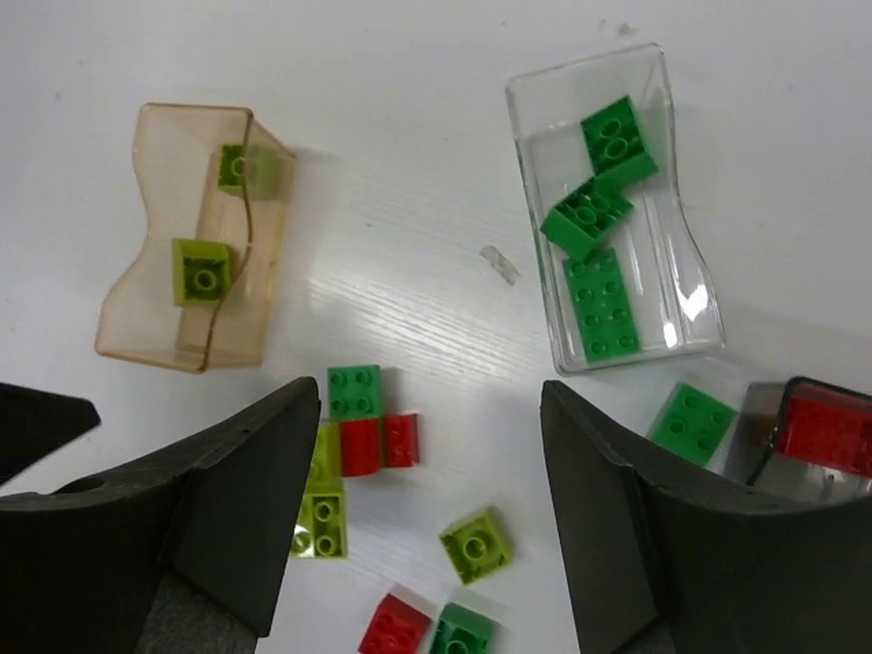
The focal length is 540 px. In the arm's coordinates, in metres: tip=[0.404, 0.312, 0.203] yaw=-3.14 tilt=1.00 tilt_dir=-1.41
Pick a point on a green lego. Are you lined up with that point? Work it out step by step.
Green lego: at (691, 420)
Spot straight below the gripper: (512, 388)
Offset right in the image ~ 0.100 m
Offset up in the image ~ -0.017 m
Image right, in the arm's axes = (cos(yaw), sin(yaw)) = (cos(-3.14), sin(-3.14)) = (-1.000, -0.002)
Image up, in the arm's axes = (-sin(yaw), cos(yaw)) = (0.002, -1.000)
Move = offset right * image right + offset up * image up = 0.100 * (-1.000, -0.002) + (-0.017) * (0.002, -1.000) = (-0.100, 0.017) m
New position = tip + move = (0.404, 0.312) + (-0.100, 0.017) = (0.304, 0.329) m
Distance to move = sqrt((-0.100)**2 + 0.017**2) = 0.101 m
Lined up (within 0.02 m)? 0.101 >= 0.02, so no
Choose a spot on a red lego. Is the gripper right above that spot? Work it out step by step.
Red lego: at (833, 429)
Spot straight below the gripper: (512, 388)
Offset right in the image ~ 0.168 m
Offset up in the image ~ -0.021 m
Image right, in the arm's axes = (cos(yaw), sin(yaw)) = (cos(-3.14), sin(-3.14)) = (-1.000, -0.002)
Image up, in the arm's axes = (-sin(yaw), cos(yaw)) = (0.002, -1.000)
Move = offset right * image right + offset up * image up = 0.168 * (-1.000, -0.002) + (-0.021) * (0.002, -1.000) = (-0.168, 0.021) m
New position = tip + move = (0.404, 0.312) + (-0.168, 0.021) = (0.236, 0.333) m
Distance to move = sqrt((-0.168)**2 + 0.021**2) = 0.169 m
Lined up (within 0.02 m)? 0.169 >= 0.02, so no
